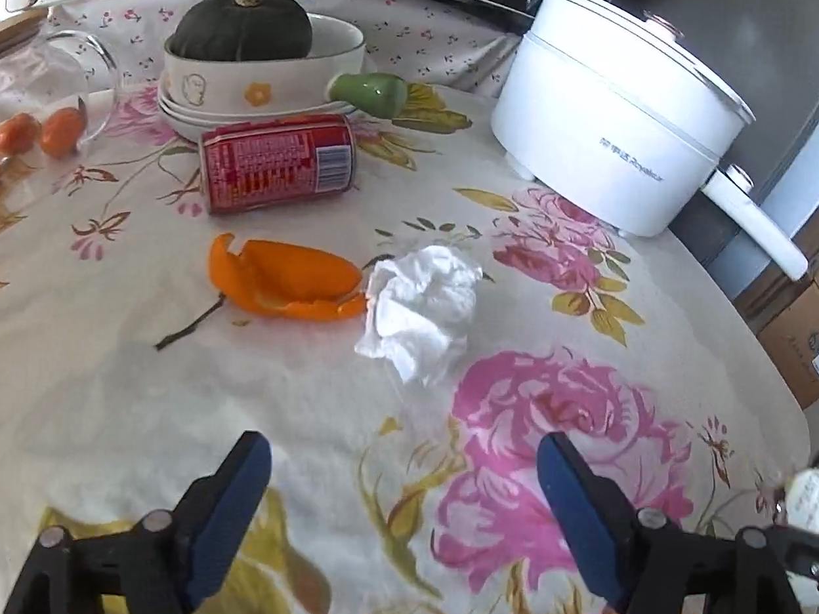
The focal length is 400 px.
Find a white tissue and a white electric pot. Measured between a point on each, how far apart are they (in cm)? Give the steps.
White tissue: pixel (421, 294), depth ≈ 16.2 cm
White electric pot: pixel (604, 111), depth ≈ 24.3 cm
Gap across the image ≈ 20.9 cm
Depth gap = 24.3 - 16.2 = 8.1 cm
Straight-line distance = √(gap across the image² + depth gap²) = √(20.9² + 8.1²) = 22.4 cm
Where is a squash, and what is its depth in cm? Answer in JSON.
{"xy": [250, 25], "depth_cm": 18.3}
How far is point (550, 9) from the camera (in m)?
0.239
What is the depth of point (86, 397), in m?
0.130
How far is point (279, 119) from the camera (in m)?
0.194
